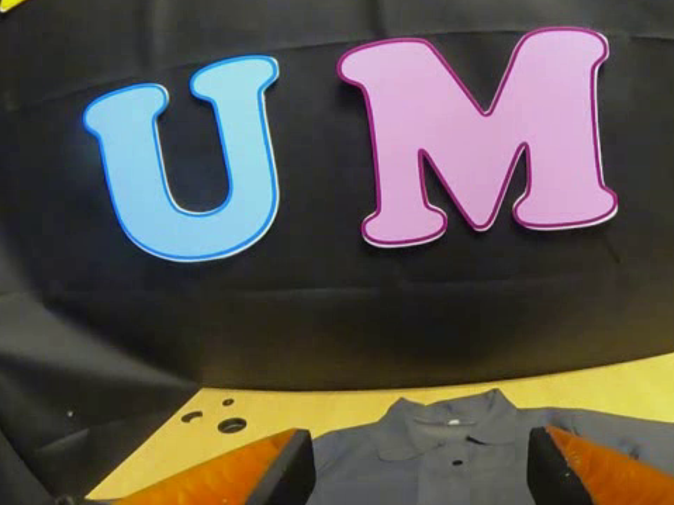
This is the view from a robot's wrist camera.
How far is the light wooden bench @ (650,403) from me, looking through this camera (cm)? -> Its depth is about 53.8 cm.
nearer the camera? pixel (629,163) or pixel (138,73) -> Pixel (629,163) is closest.
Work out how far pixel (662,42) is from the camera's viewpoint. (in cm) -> I'd say 44.2 cm.
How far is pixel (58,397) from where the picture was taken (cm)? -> Around 79.2 cm.
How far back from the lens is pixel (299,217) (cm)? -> Around 64.8 cm.
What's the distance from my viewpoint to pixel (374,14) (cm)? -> The camera is 53.0 cm from pixel (374,14).
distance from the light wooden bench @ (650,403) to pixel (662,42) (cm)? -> I'd say 62.3 cm.
